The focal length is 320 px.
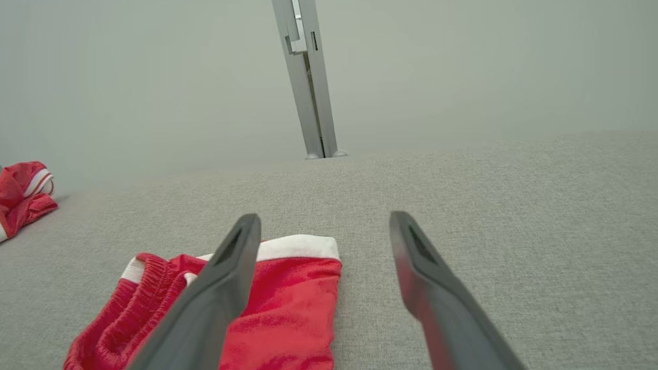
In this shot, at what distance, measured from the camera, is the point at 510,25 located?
0.598 m

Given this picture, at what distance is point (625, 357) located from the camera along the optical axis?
0.178m

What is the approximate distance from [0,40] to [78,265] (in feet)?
2.574

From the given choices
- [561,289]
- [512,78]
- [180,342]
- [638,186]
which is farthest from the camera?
[512,78]

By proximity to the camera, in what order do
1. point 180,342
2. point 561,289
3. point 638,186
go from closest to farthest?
point 180,342, point 561,289, point 638,186

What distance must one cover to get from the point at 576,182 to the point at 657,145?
5.82 inches

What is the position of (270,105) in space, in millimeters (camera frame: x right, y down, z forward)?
(-131, -179, 728)

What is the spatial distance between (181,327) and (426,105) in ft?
2.287

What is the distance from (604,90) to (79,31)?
1098mm

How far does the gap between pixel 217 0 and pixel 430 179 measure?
553 mm

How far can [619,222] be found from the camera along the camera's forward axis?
0.266 meters

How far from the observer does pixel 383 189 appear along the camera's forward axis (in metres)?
0.354

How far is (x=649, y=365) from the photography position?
6.81 inches

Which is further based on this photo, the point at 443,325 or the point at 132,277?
the point at 132,277

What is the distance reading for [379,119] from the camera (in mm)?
719

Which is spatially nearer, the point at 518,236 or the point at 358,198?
the point at 518,236

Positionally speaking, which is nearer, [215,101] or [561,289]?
[561,289]

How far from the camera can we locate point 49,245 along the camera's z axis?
0.363 metres

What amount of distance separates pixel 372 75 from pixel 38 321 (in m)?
0.638

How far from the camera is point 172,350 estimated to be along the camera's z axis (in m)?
0.060

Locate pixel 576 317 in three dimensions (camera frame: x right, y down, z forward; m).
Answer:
(0.155, 0.083, 0.202)

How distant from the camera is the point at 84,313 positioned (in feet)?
0.855

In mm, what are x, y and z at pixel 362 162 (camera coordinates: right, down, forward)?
(44, -30, 437)
